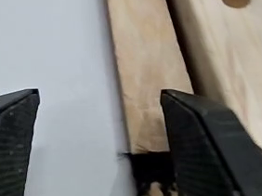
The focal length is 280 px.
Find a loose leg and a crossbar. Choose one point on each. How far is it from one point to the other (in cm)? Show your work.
Loose leg: at (240, 31), depth ≈ 11.2 cm
Crossbar: at (142, 36), depth ≈ 12.4 cm
Gap in the image plane ≈ 3.6 cm
Depth gap = 12.4 - 11.2 = 1.2 cm
Straight-line distance = √(gap in the image plane² + depth gap²) = √(3.6² + 1.2²) = 3.8 cm
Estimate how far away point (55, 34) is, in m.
0.134
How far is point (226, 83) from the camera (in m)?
0.101
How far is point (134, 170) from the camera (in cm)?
10.1
